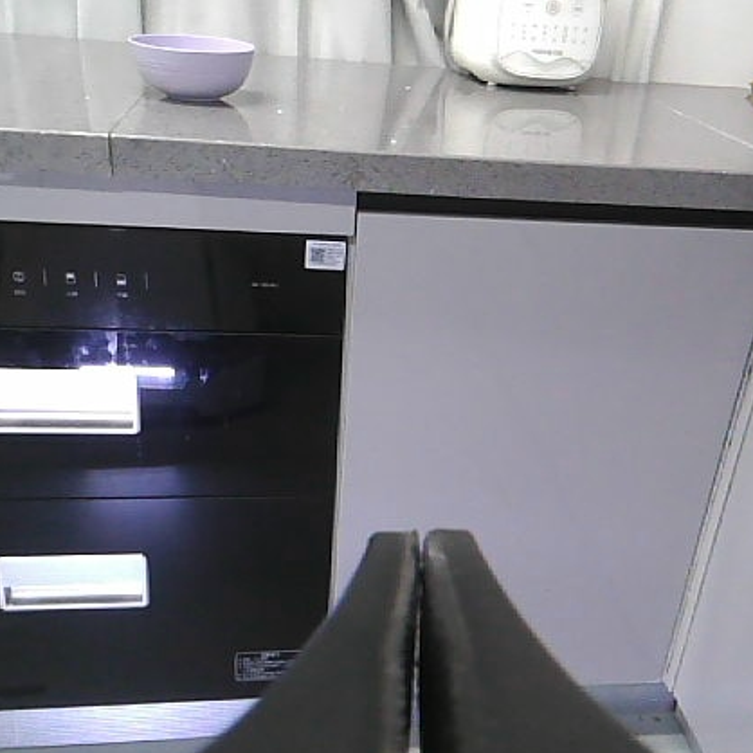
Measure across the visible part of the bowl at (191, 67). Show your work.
Actual size ≈ 11.4 cm
Edge pixels: (139, 67), (249, 67)
Size in pixels = 249 - 139 = 110 px
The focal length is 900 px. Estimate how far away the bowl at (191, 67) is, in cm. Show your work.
Depth = focal length · actual size / size in pixels = 900 · 11.4 / 110 = 93.3 cm
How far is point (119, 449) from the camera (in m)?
0.98
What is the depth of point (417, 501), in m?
1.06
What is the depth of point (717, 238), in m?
0.96
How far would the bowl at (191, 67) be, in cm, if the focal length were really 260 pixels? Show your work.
Depth = focal length · actual size / size in pixels = 260 · 11.4 / 110 = 26.9 cm
